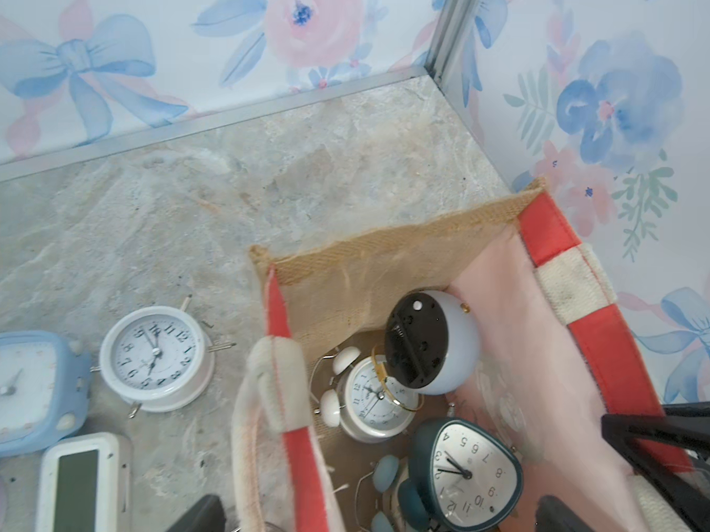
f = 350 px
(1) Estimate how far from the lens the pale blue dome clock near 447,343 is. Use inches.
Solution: around 11.3 inches
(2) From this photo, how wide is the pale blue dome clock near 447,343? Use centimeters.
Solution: around 8.9 centimeters
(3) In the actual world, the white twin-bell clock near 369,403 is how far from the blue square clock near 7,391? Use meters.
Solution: around 0.296 meters
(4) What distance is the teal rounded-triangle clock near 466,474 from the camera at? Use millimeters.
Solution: around 289 millimeters
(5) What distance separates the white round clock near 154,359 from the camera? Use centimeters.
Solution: around 31.6 centimeters
